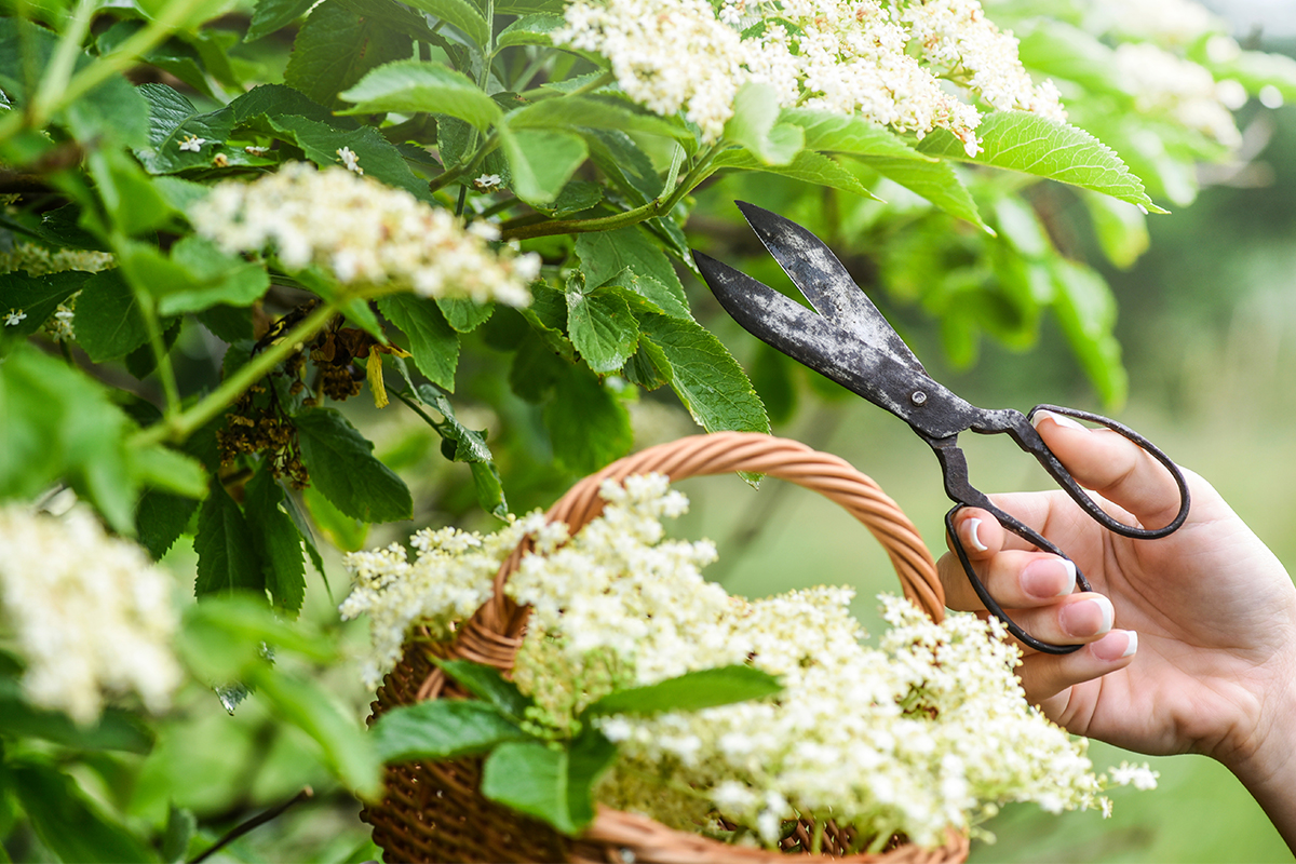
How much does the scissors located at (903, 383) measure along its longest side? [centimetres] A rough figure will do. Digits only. 19
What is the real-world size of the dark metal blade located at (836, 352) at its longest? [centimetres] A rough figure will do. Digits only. 11
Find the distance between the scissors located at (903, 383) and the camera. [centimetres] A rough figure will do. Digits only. 34
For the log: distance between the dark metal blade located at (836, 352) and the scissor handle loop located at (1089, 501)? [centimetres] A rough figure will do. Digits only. 11
